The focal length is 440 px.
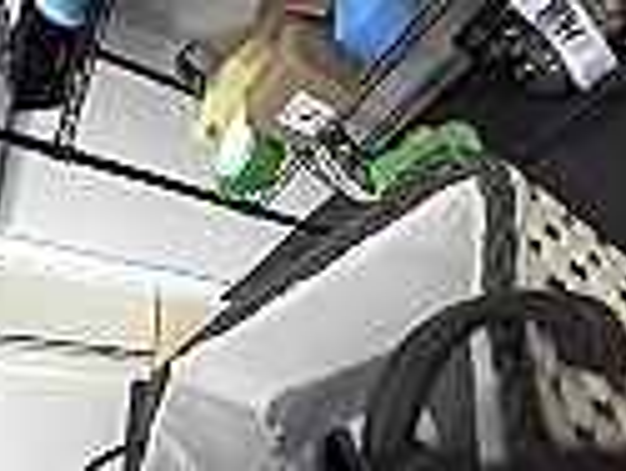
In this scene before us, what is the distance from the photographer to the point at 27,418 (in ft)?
8.37

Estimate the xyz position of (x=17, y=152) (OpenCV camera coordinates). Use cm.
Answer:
(-89.8, -25.1, 128.5)

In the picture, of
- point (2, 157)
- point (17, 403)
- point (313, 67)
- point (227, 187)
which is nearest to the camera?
point (313, 67)

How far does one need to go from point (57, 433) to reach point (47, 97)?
261.0 cm

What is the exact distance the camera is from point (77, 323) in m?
2.79

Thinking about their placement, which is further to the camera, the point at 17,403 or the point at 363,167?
the point at 17,403

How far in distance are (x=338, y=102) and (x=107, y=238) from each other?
1291 mm

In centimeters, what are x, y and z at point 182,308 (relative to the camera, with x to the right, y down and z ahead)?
(-87.3, 48.7, 288.5)

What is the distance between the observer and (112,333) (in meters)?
2.91

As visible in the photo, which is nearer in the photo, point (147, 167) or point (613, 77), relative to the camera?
point (613, 77)

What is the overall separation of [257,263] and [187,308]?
108.0 centimetres

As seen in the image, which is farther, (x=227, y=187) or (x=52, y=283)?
(x=52, y=283)

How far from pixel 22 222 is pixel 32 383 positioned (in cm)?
160.8

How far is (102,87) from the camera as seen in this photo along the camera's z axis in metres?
1.13

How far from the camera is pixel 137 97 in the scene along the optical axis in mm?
1174

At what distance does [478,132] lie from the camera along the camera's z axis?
1158mm

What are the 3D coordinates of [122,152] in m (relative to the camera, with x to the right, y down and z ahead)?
(-0.588, -0.255, 1.326)

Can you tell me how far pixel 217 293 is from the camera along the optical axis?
211.7cm

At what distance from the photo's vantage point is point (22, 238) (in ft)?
5.28

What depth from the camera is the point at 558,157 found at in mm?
1054

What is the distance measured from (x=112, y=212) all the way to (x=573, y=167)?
1429 mm

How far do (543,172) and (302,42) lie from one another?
27.68 inches

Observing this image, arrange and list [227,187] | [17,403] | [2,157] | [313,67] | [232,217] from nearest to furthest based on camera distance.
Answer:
[313,67]
[227,187]
[2,157]
[232,217]
[17,403]
